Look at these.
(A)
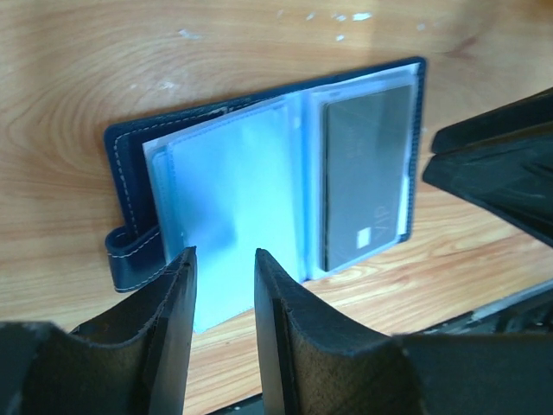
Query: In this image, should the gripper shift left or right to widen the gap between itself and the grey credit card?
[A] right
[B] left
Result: [B] left
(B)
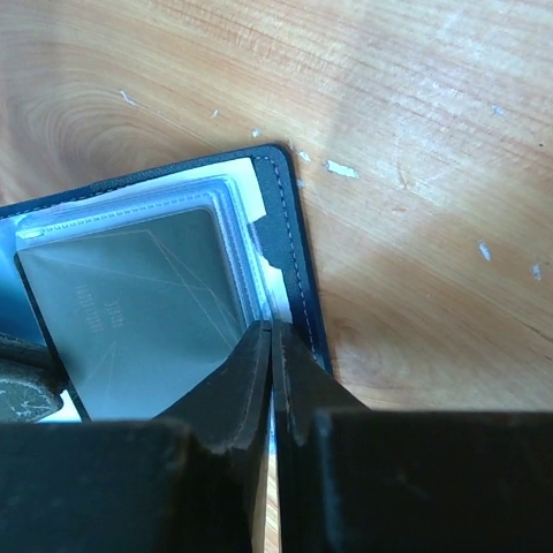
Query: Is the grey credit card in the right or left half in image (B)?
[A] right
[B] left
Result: [B] left
